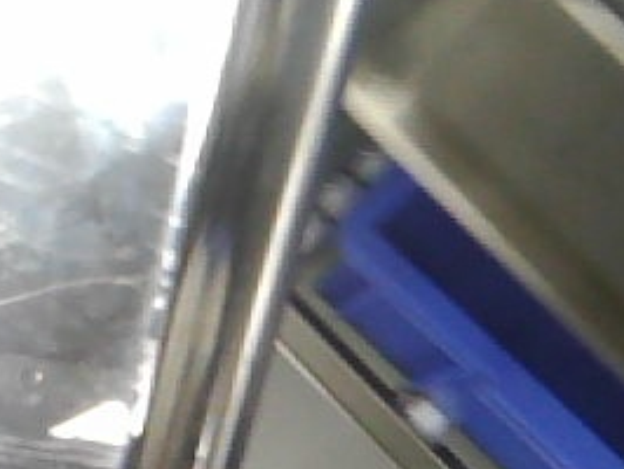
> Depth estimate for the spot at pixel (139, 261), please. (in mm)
139
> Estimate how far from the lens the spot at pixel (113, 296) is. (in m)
0.139
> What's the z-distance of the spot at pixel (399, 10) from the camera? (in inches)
11.6
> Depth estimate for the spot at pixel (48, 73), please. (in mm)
134
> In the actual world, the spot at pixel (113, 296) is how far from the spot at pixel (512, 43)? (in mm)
160
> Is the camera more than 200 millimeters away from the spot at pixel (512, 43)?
yes
